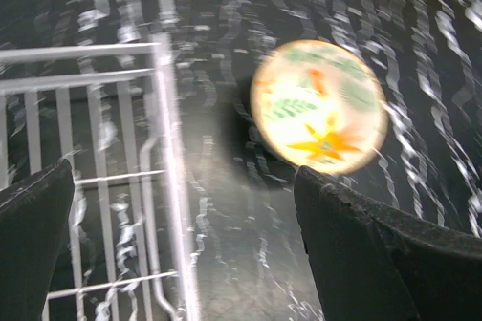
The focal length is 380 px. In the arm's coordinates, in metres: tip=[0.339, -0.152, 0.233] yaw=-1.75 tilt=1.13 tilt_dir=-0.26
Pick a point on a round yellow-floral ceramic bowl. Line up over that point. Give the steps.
Round yellow-floral ceramic bowl: pixel (317, 98)
Spot straight below the gripper: (145, 199)
Error right in the picture ≈ 0.165 m
Error up in the picture ≈ 0.099 m
Picture right, in the arm's axes = (cos(yaw), sin(yaw)) = (cos(-1.75), sin(-1.75)) = (-0.178, -0.984)
Picture up, in the arm's axes = (-sin(yaw), cos(yaw)) = (0.984, -0.178)
Move = error right × picture right + error up × picture up = 0.165 × (-0.178, -0.984) + 0.099 × (0.984, -0.178) = (0.068, -0.180) m
Target = tip + move = (0.339, -0.152) + (0.068, -0.180) = (0.407, -0.332) m
Distance to move = √(0.068² + (-0.180)²) = 0.192 m
Lined up before moving (within 0.02 m)? 0.192 ≥ 0.02, so no
